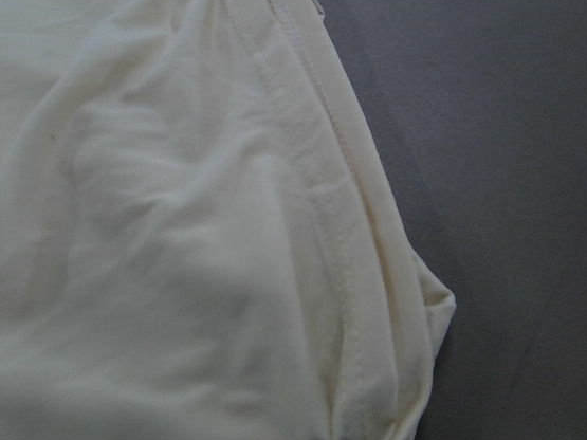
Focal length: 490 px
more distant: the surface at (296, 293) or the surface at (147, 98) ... surface at (147, 98)
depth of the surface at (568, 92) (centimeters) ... 21.4
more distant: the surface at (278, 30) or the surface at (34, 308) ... surface at (278, 30)
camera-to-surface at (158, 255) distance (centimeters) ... 19.6
